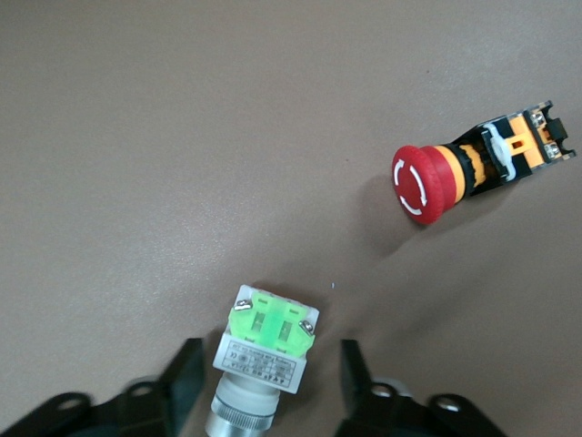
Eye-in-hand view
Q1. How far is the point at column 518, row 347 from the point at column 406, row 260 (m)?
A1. It's about 0.072 meters.

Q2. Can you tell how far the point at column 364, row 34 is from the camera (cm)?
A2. Roughly 19.5 centimeters from the viewpoint.

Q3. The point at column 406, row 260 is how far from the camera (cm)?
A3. Maybe 18.1 centimeters.

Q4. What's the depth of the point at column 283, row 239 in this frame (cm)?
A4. 17.8 centimeters, roughly.

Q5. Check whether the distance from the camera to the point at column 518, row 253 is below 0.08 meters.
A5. no

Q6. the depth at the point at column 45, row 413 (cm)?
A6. 9.9 centimeters from the camera.

